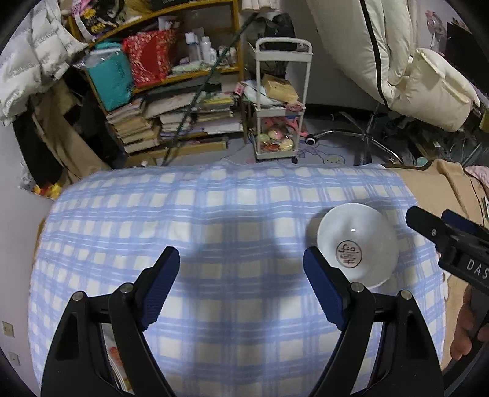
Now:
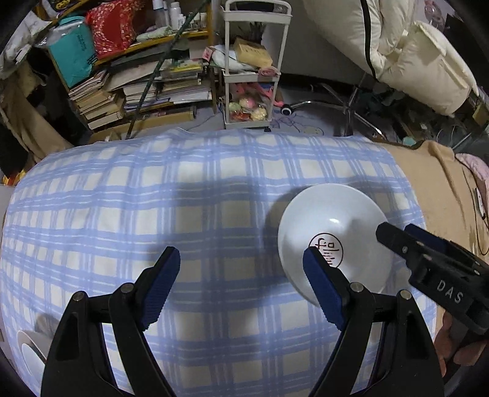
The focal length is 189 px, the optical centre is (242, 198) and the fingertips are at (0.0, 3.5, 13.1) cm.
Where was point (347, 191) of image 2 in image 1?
[363, 208]
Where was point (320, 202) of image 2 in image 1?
[344, 217]
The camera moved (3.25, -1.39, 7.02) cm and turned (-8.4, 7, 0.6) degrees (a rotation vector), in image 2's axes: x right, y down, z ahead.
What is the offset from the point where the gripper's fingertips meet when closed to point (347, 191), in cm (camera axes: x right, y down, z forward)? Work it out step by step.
In image 1: (363, 208)
Lens distortion: too large to triangulate
Depth by eye ≈ 16.2 cm
Right of the camera ≈ 10.1 cm
Down from the camera ≈ -0.7 cm
Offset = (right, down, depth) − fingertips = (10.1, -0.7, 16.2) − (0.0, 3.5, 13.1) = (10.1, -4.2, 3.1) cm
Would the fingertips close on that exact spot? no
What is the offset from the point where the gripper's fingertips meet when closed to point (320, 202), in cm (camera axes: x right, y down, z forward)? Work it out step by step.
In image 1: (344, 217)
Lens distortion: too large to triangulate
Depth by eye ≈ 16.7 cm
Right of the camera ≈ 7.4 cm
Down from the camera ≈ 0.4 cm
Offset = (right, down, depth) − fingertips = (7.4, 0.4, 16.7) − (0.0, 3.5, 13.1) = (7.4, -3.1, 3.6) cm
Would the fingertips close on that exact spot? no
